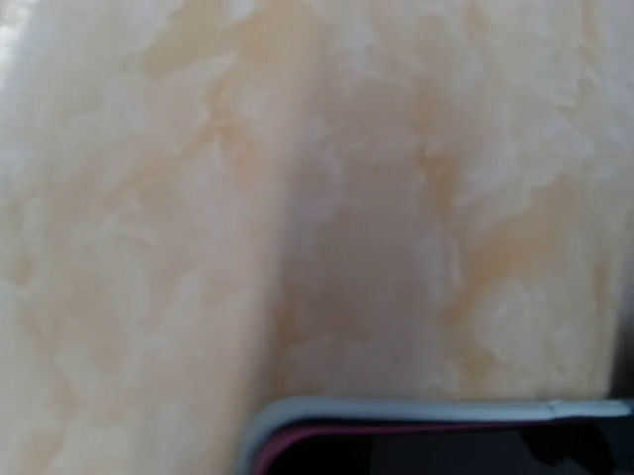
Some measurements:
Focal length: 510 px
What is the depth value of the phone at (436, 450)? Around 10.8 centimeters
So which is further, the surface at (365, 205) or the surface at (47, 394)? The surface at (365, 205)
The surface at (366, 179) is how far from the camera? Around 12.4 centimeters
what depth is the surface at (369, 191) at Around 12.4 centimeters
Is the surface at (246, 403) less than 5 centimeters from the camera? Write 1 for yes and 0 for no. 0
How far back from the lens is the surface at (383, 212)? Around 12.5 centimeters
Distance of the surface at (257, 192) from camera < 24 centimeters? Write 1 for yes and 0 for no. 1
